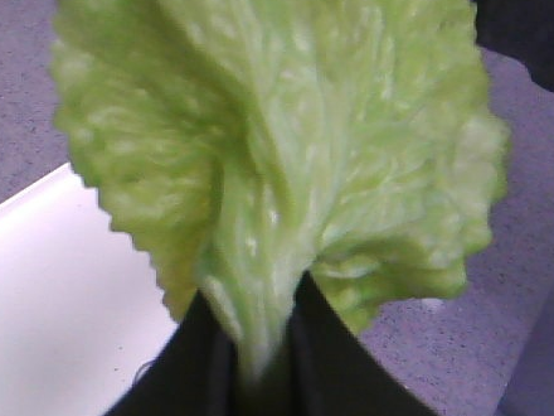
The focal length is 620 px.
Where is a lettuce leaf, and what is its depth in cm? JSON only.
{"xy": [267, 68], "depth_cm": 9.7}
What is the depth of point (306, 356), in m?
0.085
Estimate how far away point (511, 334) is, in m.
0.541
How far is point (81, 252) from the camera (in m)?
0.459
